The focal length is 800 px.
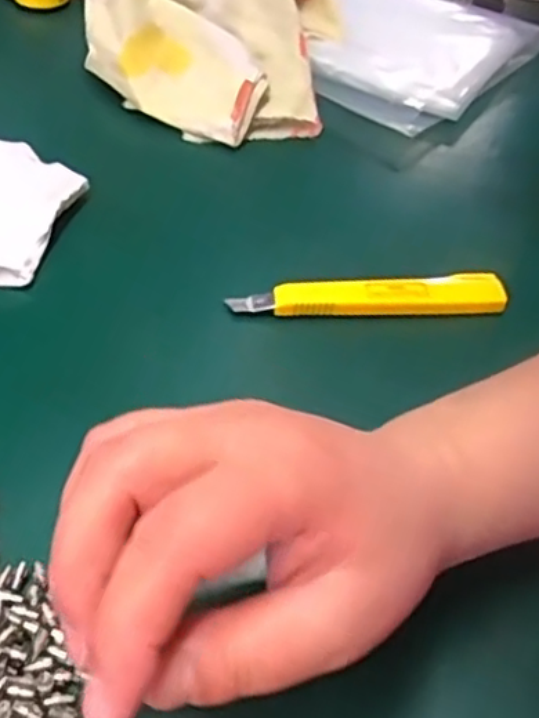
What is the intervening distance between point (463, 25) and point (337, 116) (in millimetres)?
144

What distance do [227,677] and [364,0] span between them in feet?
1.74

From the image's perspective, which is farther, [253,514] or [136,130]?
[136,130]

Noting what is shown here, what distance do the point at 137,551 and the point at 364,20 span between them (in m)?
0.49

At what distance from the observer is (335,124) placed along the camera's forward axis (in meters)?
0.51

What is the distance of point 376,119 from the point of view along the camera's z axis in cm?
51.0

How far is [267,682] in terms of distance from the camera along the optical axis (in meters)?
0.21

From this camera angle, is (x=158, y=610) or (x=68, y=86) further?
(x=68, y=86)

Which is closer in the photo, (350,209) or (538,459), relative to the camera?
(538,459)

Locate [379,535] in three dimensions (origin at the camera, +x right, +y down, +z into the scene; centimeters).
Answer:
(3.0, 4.7, 22.4)

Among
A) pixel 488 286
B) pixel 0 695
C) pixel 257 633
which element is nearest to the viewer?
pixel 257 633

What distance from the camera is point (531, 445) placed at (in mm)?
273

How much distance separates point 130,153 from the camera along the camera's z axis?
0.51 meters

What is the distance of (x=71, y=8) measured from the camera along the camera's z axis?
60.9cm

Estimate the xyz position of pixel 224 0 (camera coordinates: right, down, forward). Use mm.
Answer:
(-30, -239, 516)

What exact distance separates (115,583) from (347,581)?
6.4 centimetres

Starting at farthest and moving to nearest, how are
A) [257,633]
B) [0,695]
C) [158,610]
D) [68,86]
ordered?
[68,86] > [0,695] > [257,633] > [158,610]

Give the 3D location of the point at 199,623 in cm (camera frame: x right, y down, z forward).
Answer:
(-1.8, 6.6, 21.0)

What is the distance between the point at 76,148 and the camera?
551mm

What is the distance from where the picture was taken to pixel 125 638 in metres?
0.19

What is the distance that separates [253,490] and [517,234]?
32.7cm

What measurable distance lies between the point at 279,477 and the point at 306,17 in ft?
1.45

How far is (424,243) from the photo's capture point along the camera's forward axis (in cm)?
48.4
